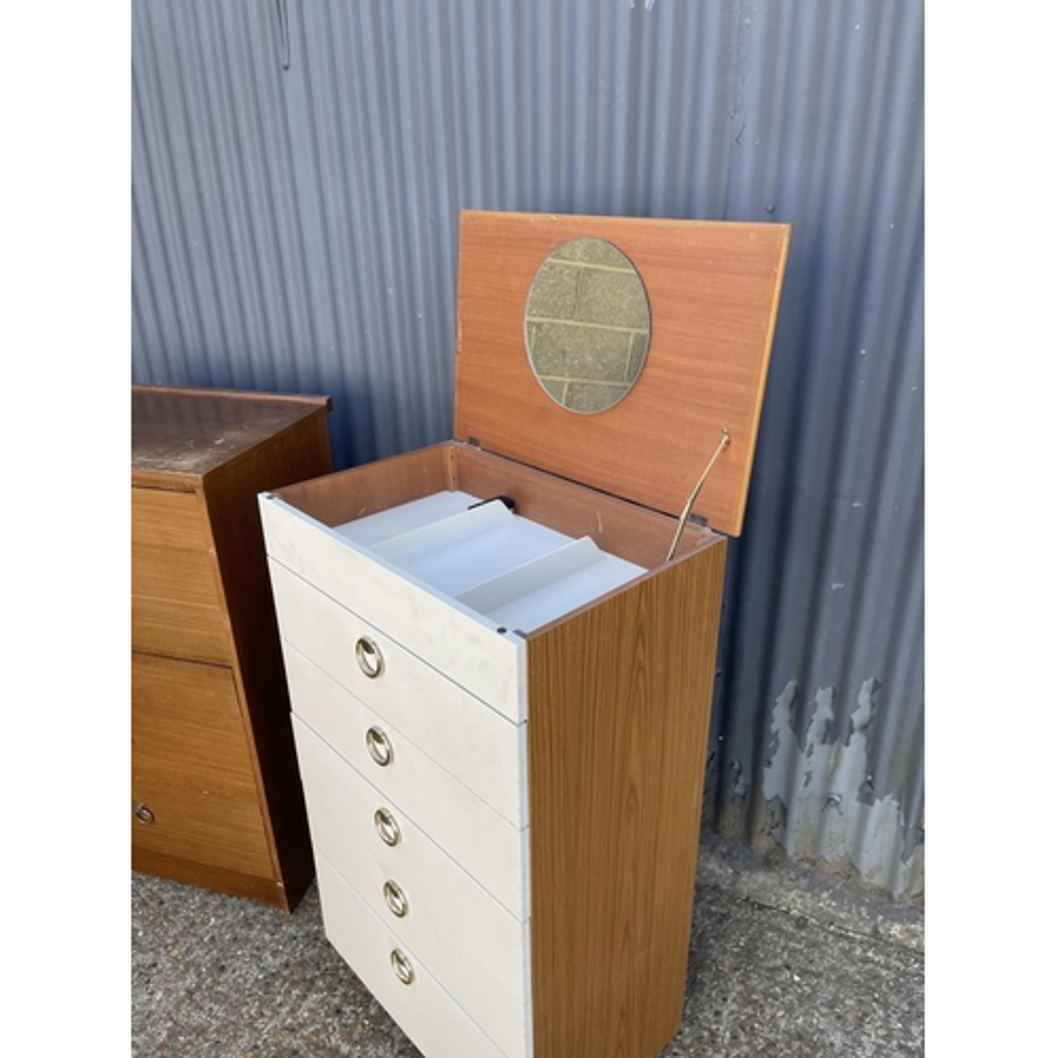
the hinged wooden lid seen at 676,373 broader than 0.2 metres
yes

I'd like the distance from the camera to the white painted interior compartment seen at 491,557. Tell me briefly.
1.89 metres or so.

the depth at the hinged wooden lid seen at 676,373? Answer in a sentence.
Its depth is about 1.77 metres.

